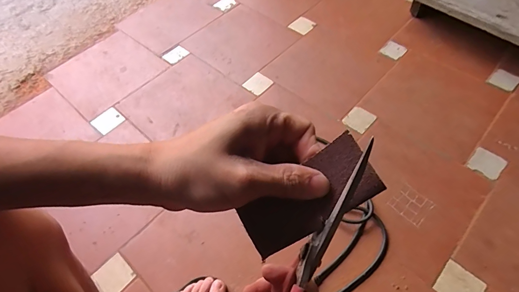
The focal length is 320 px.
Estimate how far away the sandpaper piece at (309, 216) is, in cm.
22.6
